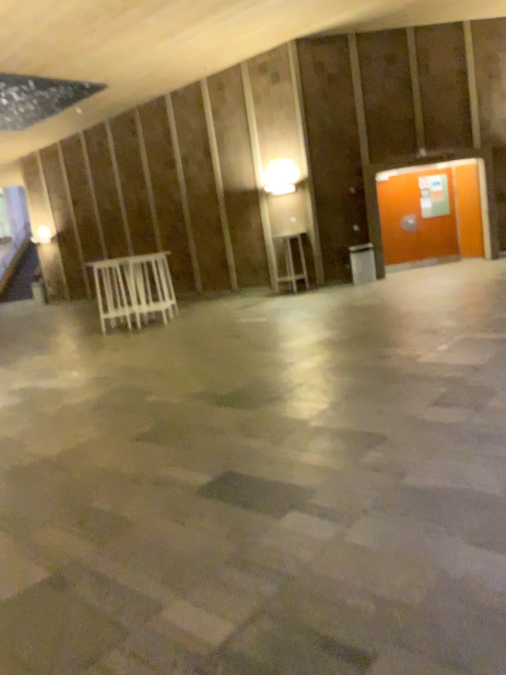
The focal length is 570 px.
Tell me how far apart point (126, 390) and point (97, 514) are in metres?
2.18

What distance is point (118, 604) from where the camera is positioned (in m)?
2.04

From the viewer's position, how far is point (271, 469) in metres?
3.02

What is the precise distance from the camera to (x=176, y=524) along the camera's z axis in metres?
2.58

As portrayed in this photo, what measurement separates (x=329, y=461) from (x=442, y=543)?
3.14 ft

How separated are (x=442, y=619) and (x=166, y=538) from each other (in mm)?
1218

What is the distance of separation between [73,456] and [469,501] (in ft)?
8.01

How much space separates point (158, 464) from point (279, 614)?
1620 mm

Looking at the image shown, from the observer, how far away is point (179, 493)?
290cm

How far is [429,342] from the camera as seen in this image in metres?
4.98

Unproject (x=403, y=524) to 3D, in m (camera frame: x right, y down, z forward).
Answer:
(0.61, 0.78, 2.28)

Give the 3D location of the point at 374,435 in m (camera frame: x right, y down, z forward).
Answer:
(0.71, 0.61, 3.29)

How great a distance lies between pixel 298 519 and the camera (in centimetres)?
246

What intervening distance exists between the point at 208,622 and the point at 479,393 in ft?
8.27

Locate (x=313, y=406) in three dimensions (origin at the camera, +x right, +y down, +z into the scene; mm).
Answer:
(437, 537, 4008)

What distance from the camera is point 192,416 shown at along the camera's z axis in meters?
4.13

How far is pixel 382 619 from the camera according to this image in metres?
1.75

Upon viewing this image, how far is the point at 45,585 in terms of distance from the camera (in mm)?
2238
